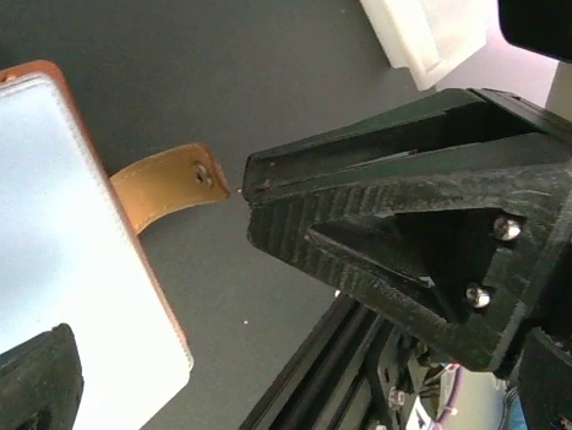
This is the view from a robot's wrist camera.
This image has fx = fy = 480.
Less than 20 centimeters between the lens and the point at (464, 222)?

Yep

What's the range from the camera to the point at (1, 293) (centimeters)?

11.4 centimeters

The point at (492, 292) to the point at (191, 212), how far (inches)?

4.7 inches

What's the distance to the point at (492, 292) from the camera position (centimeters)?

12.4 centimeters

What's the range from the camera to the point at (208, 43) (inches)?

8.4 inches

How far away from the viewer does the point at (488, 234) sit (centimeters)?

12.3 centimeters

